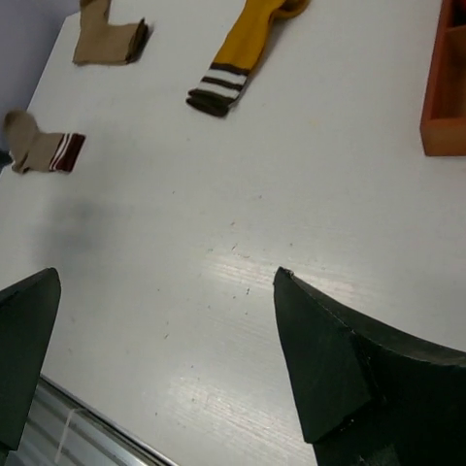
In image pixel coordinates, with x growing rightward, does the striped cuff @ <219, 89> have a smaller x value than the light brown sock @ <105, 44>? no
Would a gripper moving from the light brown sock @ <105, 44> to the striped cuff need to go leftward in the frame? no
